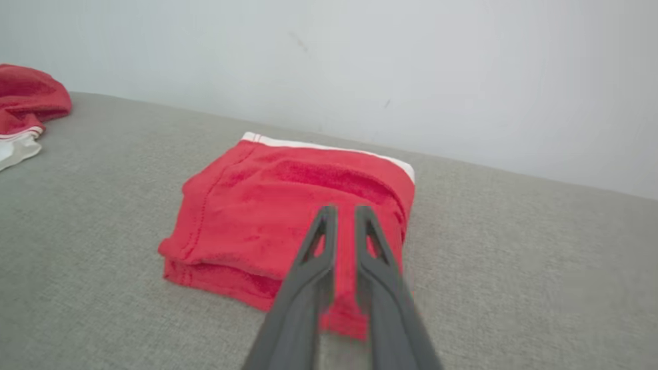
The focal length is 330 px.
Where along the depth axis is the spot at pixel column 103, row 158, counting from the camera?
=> Close to 33.4 cm.
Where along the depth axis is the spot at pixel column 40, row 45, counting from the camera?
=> Close to 78.7 cm.
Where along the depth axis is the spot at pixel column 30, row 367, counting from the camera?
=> Close to 16.9 cm.
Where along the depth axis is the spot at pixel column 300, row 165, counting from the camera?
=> Close to 23.7 cm.
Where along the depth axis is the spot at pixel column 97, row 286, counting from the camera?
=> Close to 20.7 cm.
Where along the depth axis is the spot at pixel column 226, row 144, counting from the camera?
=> Close to 37.1 cm.
